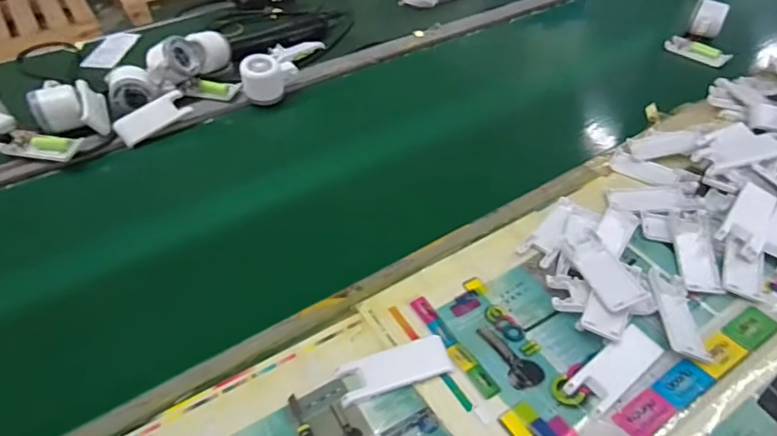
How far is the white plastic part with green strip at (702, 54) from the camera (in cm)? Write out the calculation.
Opposite edges: (666, 40), (728, 61)
Real size: about 11.7 cm
Apparent size = sqrt((728 - 666)^2 + (61 - 40)^2) = 65 px
Focal length: about 510 px
Depth = focal length * real size / apparent size = 510 * 11.7 / 65 = 91.8 cm
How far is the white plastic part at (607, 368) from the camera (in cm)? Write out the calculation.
Opposite edges: (569, 394), (638, 327)
Real size: about 8.7 cm
Apparent size = sqrt((638 - 569)^2 + (394 - 327)^2) = 96 px
Depth = focal length * real size / apparent size = 510 * 8.7 / 96 = 46.2 cm
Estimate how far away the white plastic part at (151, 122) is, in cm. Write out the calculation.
Opposite edges: (115, 133), (182, 95)
Real size: about 11.1 cm
Apparent size = sqrt((182 - 115)^2 + (133 - 95)^2) = 77 px
Depth = focal length * real size / apparent size = 510 * 11.1 / 77 = 73.5 cm
